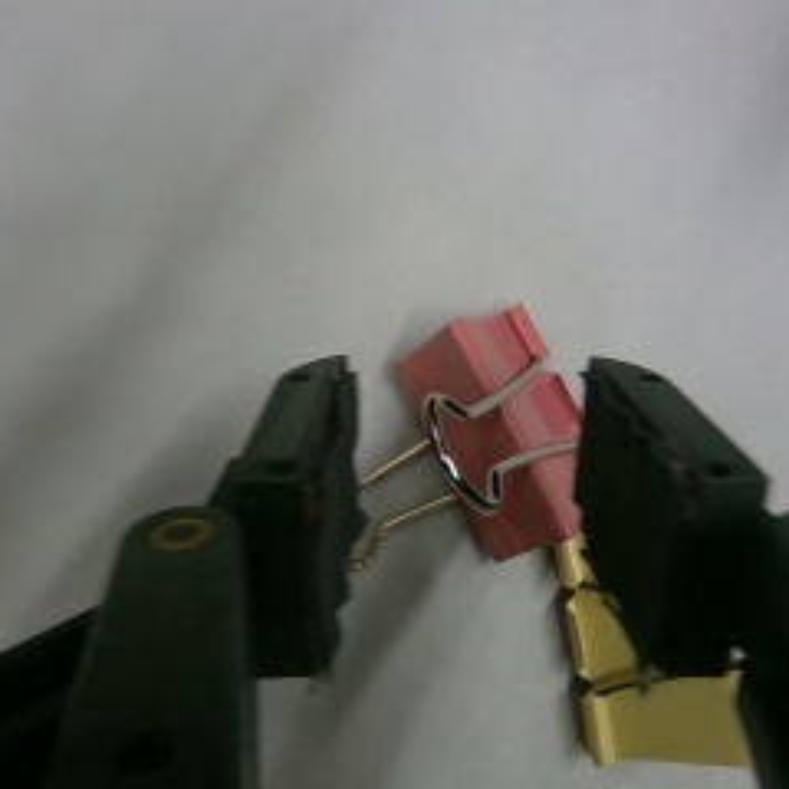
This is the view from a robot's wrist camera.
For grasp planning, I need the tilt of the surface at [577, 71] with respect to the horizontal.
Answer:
0 deg.
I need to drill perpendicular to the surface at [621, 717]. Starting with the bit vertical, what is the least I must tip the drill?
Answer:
44 deg.
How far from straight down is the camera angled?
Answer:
15 deg.
